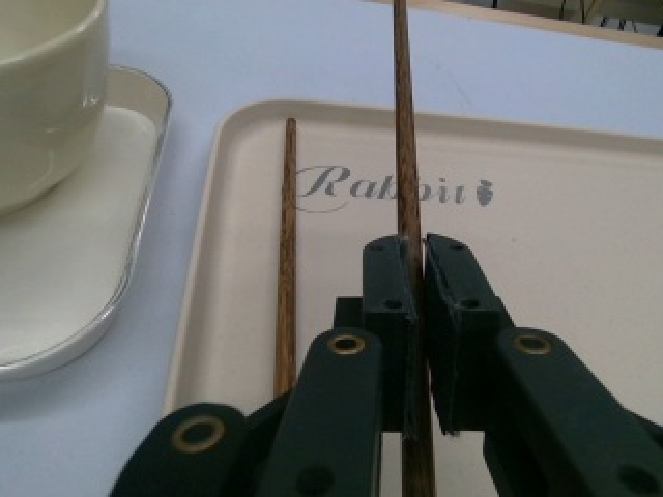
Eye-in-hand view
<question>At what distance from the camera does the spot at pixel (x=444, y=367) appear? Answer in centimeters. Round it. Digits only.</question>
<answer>8</answer>
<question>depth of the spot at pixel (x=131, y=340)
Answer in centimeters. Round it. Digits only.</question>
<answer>14</answer>
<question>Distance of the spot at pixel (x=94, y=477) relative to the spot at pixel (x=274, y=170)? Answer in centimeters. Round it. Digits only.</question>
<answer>13</answer>
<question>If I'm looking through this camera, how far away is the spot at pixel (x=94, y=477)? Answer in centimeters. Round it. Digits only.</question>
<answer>12</answer>
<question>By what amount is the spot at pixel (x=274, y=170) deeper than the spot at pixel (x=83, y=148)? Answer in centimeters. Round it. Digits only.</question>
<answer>4</answer>
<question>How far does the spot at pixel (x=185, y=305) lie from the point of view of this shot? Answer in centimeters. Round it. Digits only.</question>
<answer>14</answer>
